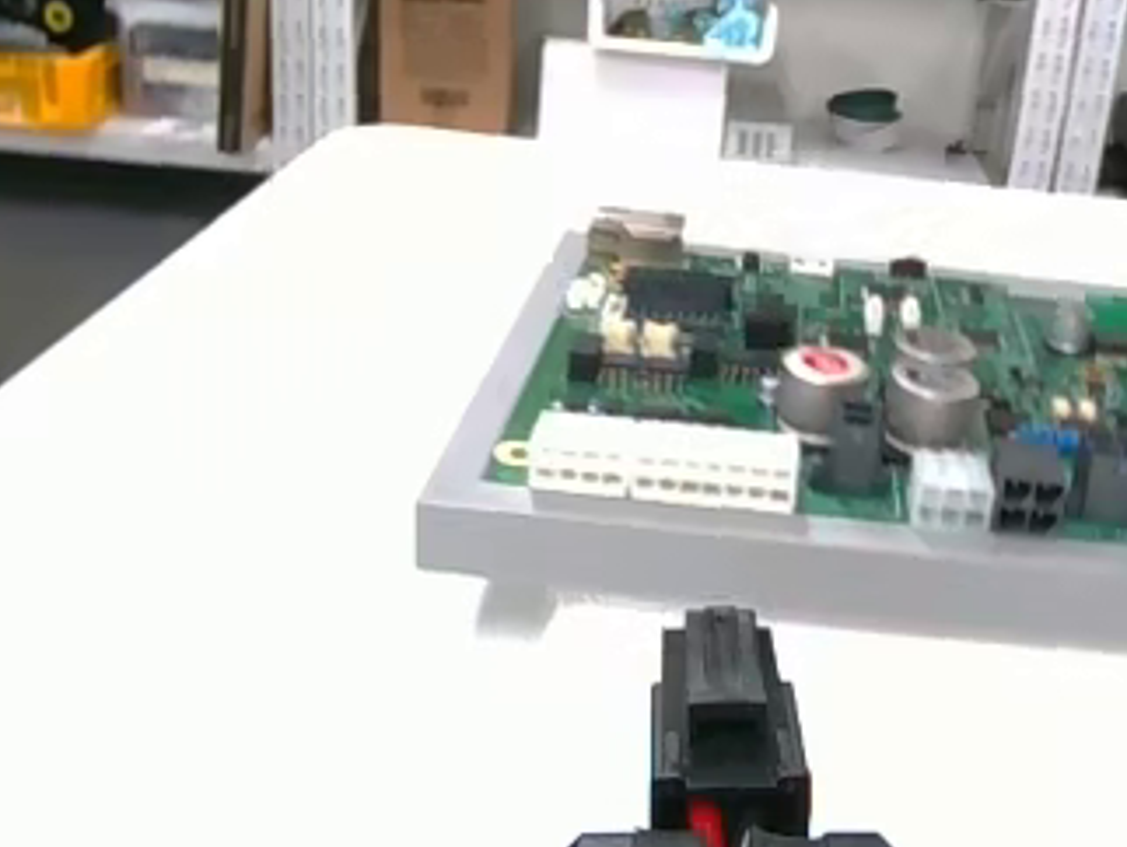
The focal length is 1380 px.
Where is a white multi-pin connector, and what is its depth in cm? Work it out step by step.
Pixel: (565, 453)
Opposite edges: (529, 449), (801, 476)
Size in pixels = √((801 − 529)² + (476 − 449)²) = 273 px
Actual size ≈ 5.5 cm
Distance = focal length × actual size ÷ size in pixels = 1380 × 5.5 ÷ 273 = 27.8 cm
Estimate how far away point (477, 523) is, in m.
0.269
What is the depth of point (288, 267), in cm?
76.2
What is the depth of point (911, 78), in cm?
287.6
